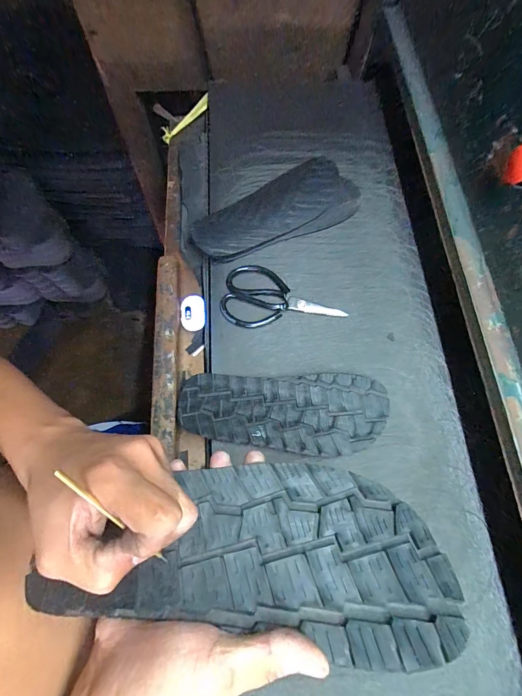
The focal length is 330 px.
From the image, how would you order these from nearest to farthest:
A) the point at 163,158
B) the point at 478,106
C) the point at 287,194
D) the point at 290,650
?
the point at 290,650 → the point at 478,106 → the point at 287,194 → the point at 163,158

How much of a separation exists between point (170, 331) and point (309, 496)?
352 mm

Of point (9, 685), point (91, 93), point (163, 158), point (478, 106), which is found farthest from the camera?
point (163, 158)

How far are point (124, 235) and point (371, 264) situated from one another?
1.275 meters

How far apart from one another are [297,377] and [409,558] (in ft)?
0.869

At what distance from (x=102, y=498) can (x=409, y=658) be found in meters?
0.193

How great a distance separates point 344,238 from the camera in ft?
1.803

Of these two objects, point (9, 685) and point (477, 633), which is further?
point (477, 633)

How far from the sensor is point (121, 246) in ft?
4.960

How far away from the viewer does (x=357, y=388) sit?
45.5 cm

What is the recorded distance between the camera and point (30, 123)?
101.5 cm

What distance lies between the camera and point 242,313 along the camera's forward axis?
0.498 m

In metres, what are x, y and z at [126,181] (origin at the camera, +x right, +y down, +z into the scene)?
(-0.494, -0.612, 1.193)

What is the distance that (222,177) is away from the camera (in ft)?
1.883

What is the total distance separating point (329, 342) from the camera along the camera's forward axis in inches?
19.32

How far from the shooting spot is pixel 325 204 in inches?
21.46

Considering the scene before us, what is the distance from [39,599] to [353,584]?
200 millimetres

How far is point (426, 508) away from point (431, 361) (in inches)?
7.89

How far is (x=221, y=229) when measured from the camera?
52.0cm

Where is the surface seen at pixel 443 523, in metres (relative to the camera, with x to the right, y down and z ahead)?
(0.231, 0.222, 0.411)

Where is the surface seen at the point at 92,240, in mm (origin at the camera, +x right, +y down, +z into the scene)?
(-749, -477, 1442)

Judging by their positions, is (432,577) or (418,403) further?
(418,403)

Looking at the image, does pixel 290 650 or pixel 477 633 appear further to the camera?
pixel 477 633
